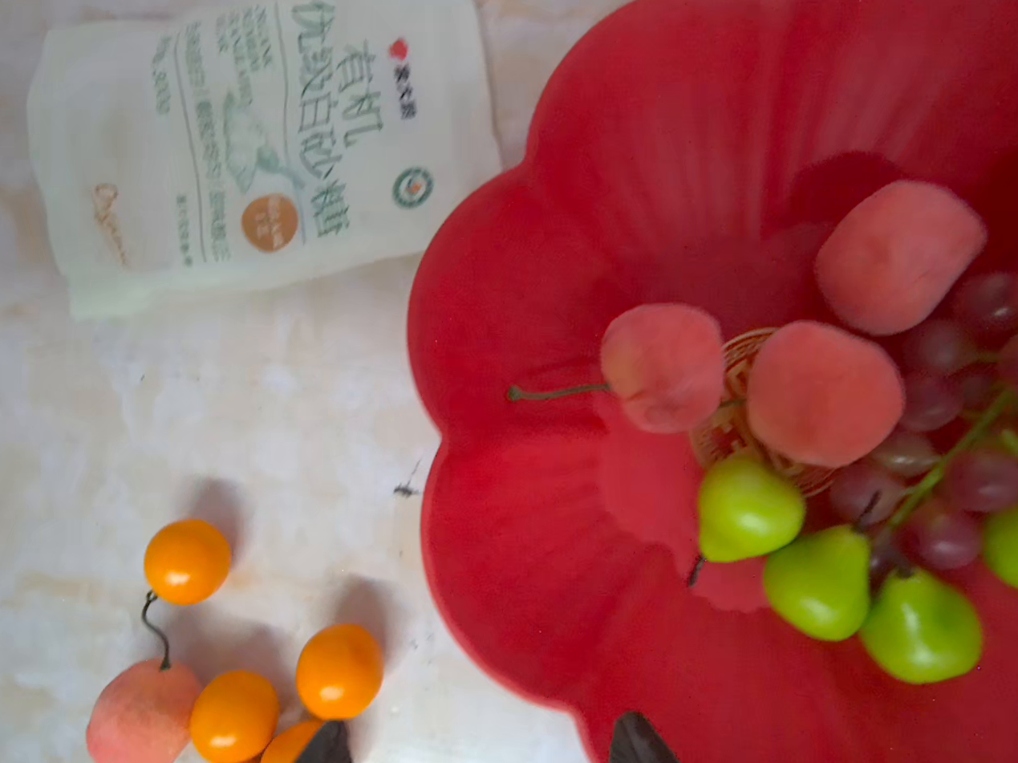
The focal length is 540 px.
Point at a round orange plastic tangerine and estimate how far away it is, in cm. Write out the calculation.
Position in the image: (189, 549)
Opposite edges: (164, 527), (210, 595)
Span in pixels = sqrt((210 - 164)^2 + (595 - 527)^2) = 82 px
Actual span: about 3.2 cm
Depth = focal length * actual span / span in pixels = 540 * 3.2 / 82 = 21.1 cm
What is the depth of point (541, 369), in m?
0.20
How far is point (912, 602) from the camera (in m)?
0.16
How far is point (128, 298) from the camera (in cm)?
24.7
